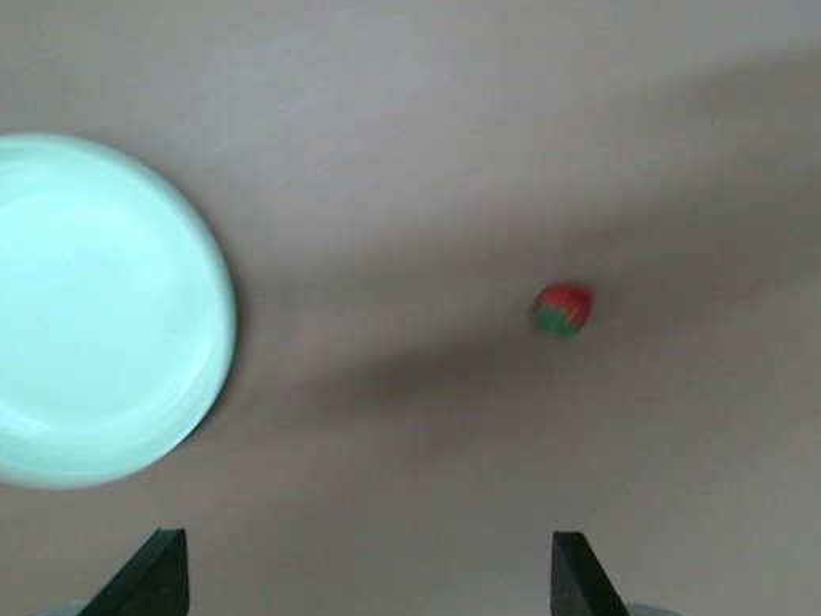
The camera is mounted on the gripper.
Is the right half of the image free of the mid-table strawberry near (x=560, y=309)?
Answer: no
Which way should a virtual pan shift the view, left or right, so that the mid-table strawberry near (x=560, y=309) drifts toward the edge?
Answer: left
